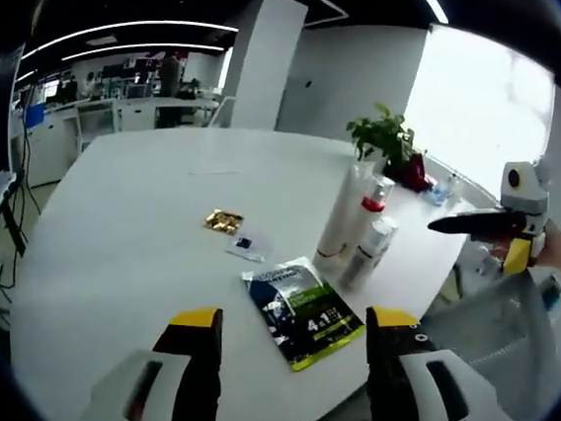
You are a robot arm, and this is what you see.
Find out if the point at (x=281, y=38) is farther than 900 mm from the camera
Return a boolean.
True
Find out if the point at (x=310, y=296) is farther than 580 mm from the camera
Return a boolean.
False
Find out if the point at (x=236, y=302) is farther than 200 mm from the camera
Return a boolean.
True
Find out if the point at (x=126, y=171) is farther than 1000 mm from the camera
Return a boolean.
False
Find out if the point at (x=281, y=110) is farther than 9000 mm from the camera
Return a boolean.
False
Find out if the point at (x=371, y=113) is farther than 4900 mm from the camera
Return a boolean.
False
